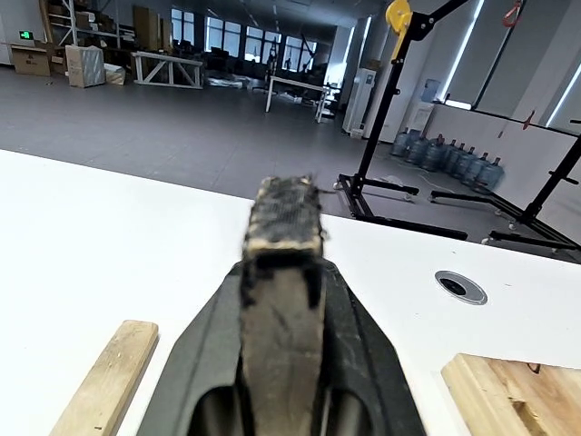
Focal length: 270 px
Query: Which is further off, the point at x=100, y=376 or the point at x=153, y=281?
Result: The point at x=153, y=281 is deeper.
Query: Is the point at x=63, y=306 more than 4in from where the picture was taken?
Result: Yes.
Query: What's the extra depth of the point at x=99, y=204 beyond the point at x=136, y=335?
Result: 6.0in, approximately.
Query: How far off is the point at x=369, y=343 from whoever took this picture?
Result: Depth: 2.5in.
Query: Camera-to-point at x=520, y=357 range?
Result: About 10.1in from the camera.
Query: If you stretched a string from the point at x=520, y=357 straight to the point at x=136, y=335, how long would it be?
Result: Around 12.9in, point to point.
